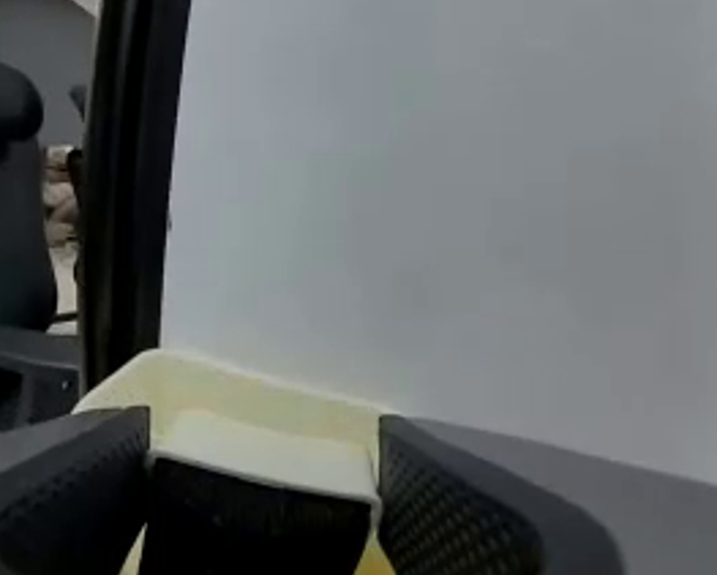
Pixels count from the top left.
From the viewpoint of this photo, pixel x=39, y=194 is 26.6 inches away.
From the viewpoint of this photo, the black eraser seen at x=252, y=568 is 3.8 inches away.
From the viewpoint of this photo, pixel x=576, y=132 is 5.8 inches away.
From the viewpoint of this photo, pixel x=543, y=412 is 7.3 inches away.
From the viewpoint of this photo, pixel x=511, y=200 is 6.2 inches away.
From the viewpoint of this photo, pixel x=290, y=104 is 5.8 inches away.
